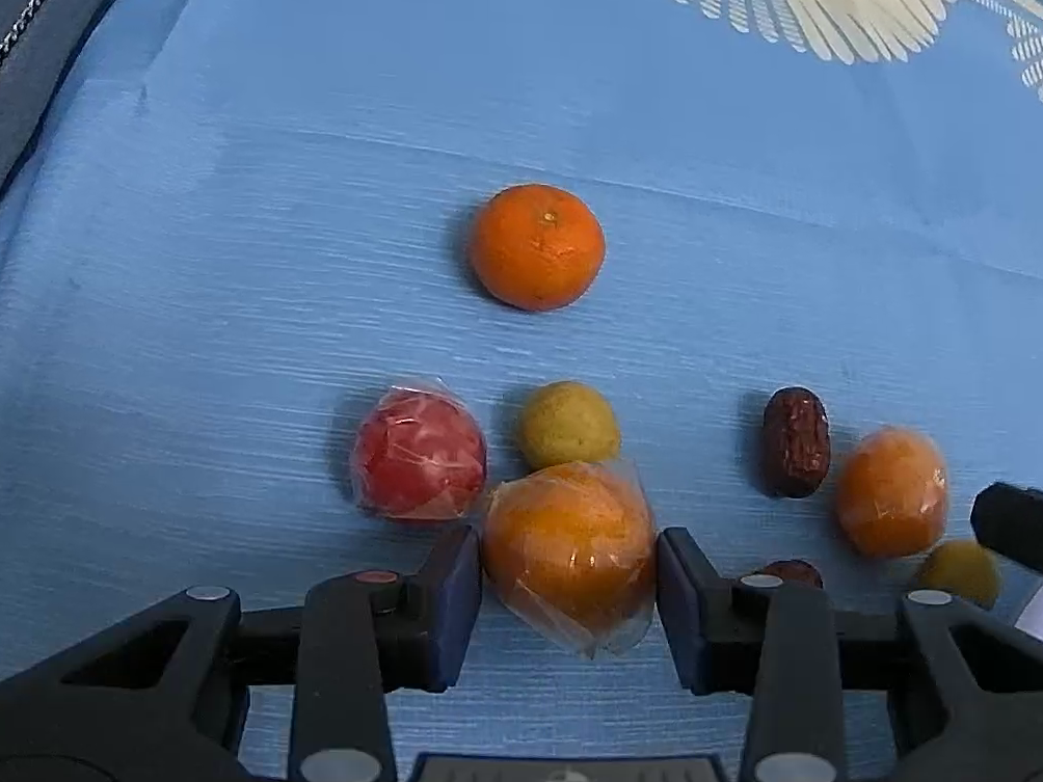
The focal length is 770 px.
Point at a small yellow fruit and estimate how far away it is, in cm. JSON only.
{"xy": [569, 425], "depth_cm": 19.1}
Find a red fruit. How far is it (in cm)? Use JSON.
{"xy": [419, 449], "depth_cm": 17.0}
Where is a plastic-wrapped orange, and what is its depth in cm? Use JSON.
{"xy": [892, 490], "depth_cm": 20.8}
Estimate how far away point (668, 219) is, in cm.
26.0
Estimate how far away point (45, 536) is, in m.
0.150
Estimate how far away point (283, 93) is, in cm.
23.7
